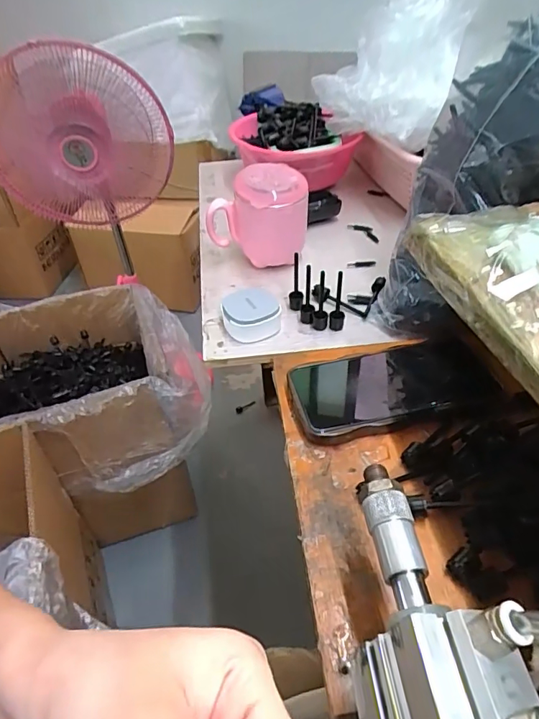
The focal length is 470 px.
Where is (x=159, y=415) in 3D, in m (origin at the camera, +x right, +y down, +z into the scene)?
(-0.195, 0.100, 0.833)

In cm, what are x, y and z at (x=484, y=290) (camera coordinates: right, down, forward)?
(11.7, -3.8, 25.7)

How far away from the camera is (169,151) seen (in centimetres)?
91.6

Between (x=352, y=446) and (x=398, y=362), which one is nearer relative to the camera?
(x=352, y=446)

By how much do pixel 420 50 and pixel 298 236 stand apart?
10.02 inches

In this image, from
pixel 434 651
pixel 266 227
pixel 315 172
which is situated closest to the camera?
pixel 434 651

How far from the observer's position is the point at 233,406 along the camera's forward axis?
135.7cm

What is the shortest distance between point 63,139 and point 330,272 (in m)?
0.607

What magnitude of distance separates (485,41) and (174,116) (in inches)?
51.25

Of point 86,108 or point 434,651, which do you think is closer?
point 434,651

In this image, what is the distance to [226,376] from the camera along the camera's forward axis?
1.447 metres

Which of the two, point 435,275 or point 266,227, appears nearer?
point 435,275

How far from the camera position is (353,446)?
1.181 feet

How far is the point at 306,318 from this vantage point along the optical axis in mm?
471

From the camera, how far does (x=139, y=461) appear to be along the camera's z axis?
83.7 cm

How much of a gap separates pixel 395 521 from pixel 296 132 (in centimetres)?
57.2

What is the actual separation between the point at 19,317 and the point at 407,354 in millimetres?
833

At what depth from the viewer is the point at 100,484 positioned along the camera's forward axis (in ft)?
2.701

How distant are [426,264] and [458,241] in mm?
24

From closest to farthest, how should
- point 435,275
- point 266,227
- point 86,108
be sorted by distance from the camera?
point 435,275, point 266,227, point 86,108

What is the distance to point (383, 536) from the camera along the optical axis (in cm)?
23.5

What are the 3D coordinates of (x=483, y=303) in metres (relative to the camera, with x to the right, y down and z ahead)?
(0.115, -0.030, 0.254)

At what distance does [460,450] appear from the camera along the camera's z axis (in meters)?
0.342
